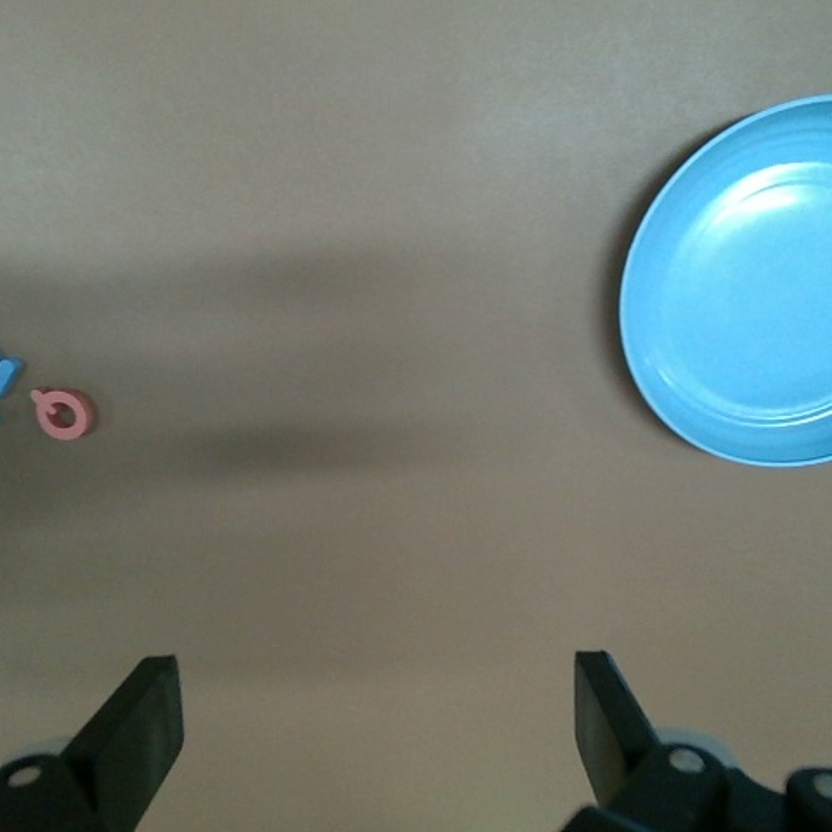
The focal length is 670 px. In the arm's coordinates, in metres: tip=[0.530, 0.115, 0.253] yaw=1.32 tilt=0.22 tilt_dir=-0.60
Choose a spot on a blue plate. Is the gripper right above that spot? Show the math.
Blue plate: at (805, 278)
Where the gripper would land: (432, 382)
Gap right in the image ~ 0.211 m
Gap up in the image ~ 0.062 m
Image right, in the arm's axes = (cos(yaw), sin(yaw)) = (cos(1.32), sin(1.32)) = (0.248, 0.969)
Image up, in the arm's axes = (-sin(yaw), cos(yaw)) = (-0.969, 0.248)
Move = gap right * image right + gap up * image up = 0.211 * (0.248, 0.969) + 0.062 * (-0.969, 0.248) = (-0.008, 0.220) m
Goal = tip + move = (0.530, 0.115) + (-0.008, 0.220) = (0.522, 0.335) m
Distance to move = sqrt((-0.008)**2 + 0.220**2) = 0.220 m
Lined up (within 0.02 m)? 0.220 >= 0.02, so no
